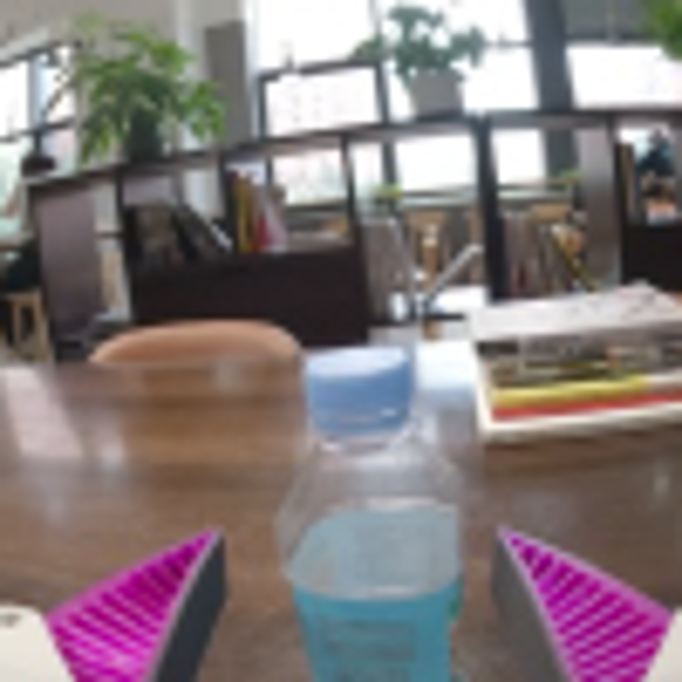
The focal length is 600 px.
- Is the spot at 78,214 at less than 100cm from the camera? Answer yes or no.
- no
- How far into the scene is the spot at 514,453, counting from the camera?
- 48.3cm
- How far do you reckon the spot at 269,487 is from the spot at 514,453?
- 20.7cm
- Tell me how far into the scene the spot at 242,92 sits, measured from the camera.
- 596.1cm
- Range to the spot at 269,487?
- 48.2cm
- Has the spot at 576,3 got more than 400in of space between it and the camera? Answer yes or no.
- no
